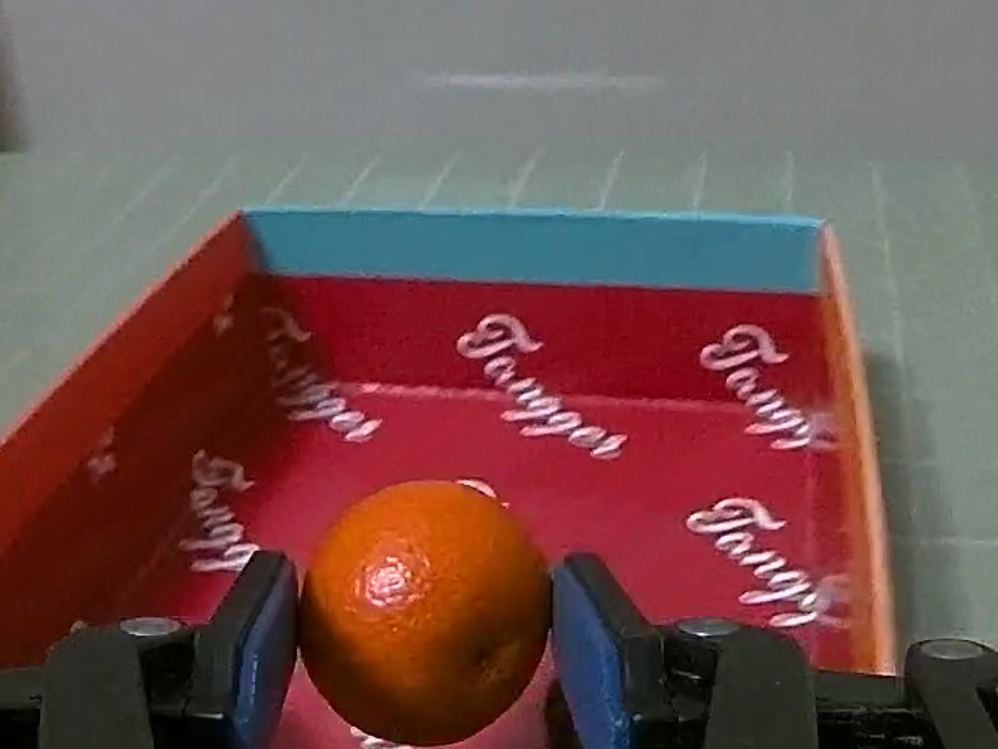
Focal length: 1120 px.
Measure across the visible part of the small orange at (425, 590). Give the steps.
Actual span ≈ 3.5 cm
Edge pixels: (425, 481), (425, 745)
Span in pixels = 745 - 481 = 264 px
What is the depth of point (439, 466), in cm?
29.8
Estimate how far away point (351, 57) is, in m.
0.583
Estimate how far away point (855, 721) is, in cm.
8.9
